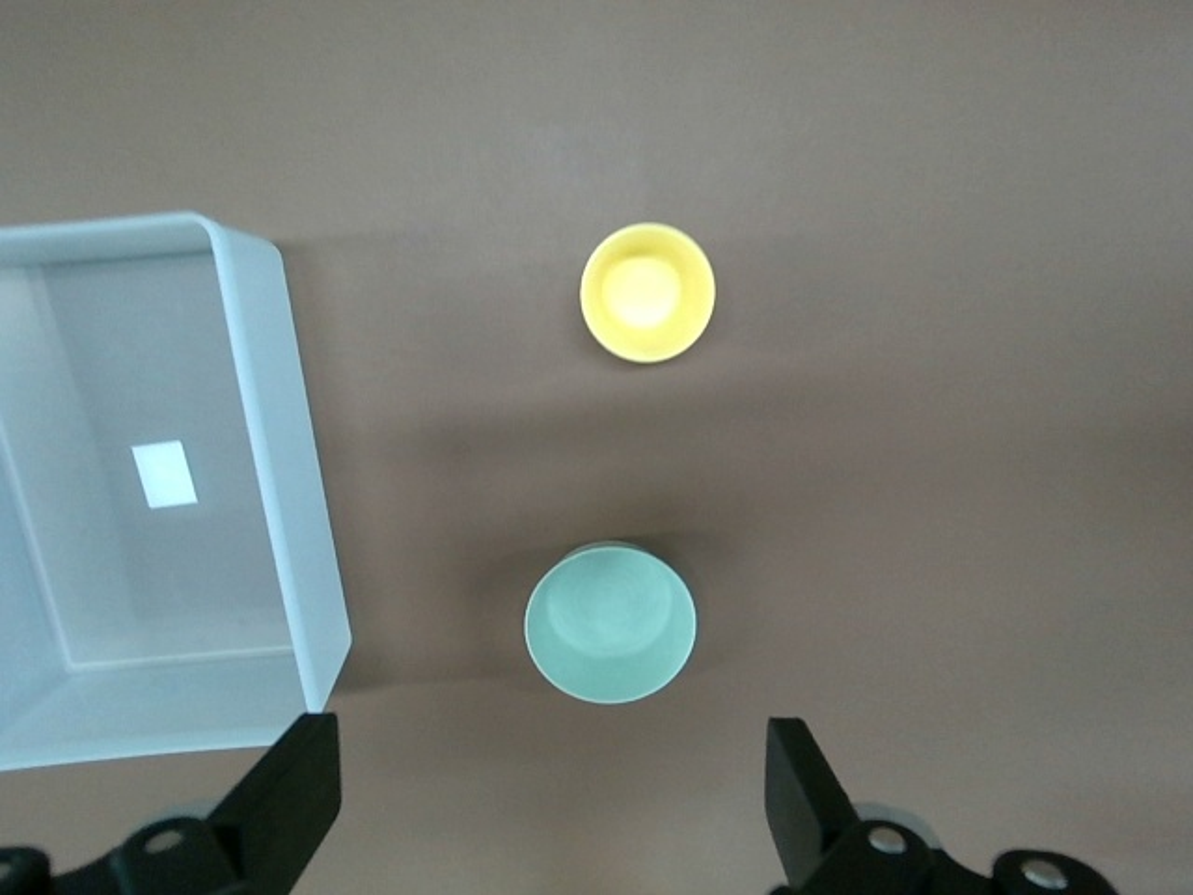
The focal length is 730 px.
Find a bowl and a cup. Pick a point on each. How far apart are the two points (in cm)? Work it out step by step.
Bowl: pixel (610, 623), depth: about 55.4 cm
Cup: pixel (647, 293), depth: about 47.6 cm
Gap in the image plane: about 23.7 cm
Depth gap = 55.4 - 47.6 = 7.8 cm
Straight-line distance = sqrt(gap in the image plane^2 + depth gap^2) = sqrt(23.7^2 + 7.8^2) = 25.0 cm
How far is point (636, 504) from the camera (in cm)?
52.8
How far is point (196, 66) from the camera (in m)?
0.45
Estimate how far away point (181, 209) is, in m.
0.47
